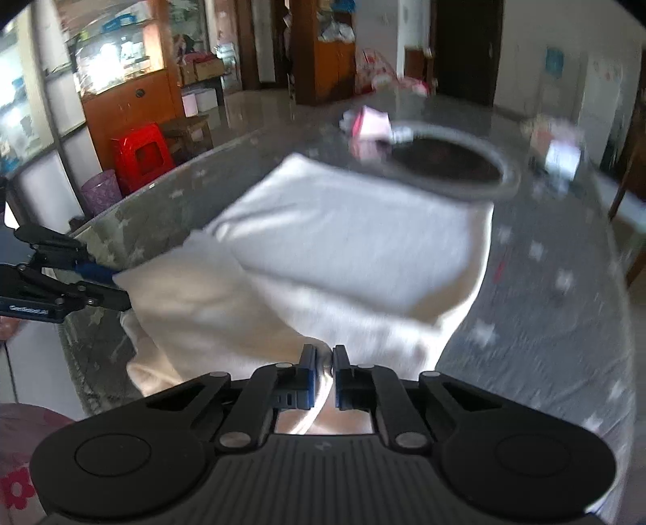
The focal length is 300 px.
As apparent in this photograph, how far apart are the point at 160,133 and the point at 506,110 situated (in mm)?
4184

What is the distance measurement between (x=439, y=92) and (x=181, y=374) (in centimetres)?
476.7

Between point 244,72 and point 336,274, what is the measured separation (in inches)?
197.14

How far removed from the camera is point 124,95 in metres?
1.38

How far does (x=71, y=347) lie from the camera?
209mm

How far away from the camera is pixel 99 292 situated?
198 mm

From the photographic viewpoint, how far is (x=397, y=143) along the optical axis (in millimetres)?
501

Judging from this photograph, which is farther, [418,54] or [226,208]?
[418,54]

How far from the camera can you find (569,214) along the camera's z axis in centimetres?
34.6

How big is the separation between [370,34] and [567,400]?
409.0cm

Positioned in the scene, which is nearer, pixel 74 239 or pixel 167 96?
pixel 74 239

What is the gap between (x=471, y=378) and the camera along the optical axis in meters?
0.19

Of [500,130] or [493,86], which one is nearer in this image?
[500,130]

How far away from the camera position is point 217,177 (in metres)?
0.41

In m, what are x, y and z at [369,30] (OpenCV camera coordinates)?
(0.575, -3.087, 2.724)

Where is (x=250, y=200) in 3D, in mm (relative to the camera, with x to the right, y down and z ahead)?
(-86, -94, 344)

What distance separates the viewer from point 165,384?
6.32 inches

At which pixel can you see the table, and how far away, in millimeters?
(545,323), 217 millimeters
